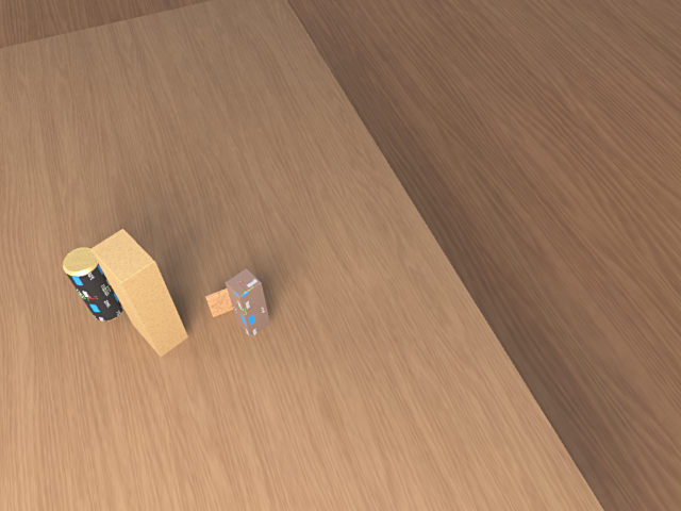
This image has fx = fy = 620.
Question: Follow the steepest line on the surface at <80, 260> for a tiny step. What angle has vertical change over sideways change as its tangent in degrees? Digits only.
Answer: 0

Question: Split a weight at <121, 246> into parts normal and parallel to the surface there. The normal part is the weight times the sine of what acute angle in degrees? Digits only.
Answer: 90

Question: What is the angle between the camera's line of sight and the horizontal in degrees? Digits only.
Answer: 53

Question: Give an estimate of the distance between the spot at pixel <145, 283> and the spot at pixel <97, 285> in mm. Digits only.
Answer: 139

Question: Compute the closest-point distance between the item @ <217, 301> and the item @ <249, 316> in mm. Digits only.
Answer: 24

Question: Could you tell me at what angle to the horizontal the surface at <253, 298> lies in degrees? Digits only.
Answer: 90

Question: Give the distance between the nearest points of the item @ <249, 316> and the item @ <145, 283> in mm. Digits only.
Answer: 79

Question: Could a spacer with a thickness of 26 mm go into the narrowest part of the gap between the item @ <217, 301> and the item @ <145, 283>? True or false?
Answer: true

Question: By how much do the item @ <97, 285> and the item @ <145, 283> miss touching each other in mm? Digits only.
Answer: 31

